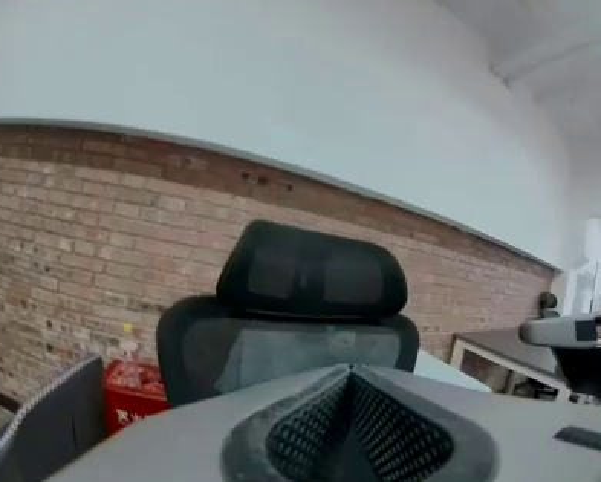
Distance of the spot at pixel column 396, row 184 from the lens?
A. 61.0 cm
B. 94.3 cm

B

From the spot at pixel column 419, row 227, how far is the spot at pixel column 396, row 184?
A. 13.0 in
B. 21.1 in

A

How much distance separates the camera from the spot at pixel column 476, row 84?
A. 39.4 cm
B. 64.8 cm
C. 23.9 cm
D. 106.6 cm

D

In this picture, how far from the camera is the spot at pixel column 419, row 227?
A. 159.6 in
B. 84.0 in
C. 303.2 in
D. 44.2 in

D

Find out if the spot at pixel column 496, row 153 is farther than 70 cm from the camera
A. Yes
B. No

A

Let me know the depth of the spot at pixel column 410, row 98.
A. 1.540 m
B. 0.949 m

B

